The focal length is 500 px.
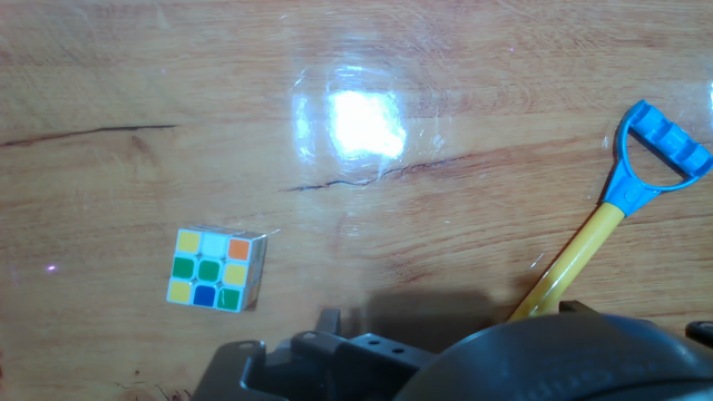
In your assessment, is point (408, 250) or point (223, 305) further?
point (408, 250)

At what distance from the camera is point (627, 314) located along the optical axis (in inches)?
16.84

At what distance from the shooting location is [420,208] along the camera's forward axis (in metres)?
0.427

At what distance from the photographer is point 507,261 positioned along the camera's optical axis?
0.428m

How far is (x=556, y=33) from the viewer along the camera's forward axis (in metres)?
0.423

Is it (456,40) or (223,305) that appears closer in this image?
(223,305)

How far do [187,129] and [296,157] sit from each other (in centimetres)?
9.5

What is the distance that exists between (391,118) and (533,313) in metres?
0.198

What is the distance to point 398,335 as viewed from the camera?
0.430m

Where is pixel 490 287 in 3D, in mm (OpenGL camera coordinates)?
(108, -72, -429)

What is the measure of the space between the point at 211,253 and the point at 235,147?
3.95 inches

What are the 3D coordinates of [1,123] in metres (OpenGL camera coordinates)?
(-0.304, 0.067, -0.424)

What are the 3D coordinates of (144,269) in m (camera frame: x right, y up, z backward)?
(-0.185, -0.056, -0.427)

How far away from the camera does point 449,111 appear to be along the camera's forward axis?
425mm

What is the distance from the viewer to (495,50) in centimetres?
42.4

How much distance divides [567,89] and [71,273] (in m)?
0.445

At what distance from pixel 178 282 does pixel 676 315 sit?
40.6 cm

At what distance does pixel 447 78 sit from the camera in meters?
0.425

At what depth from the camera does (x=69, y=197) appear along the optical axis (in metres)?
0.425

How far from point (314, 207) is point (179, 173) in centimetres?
11.7
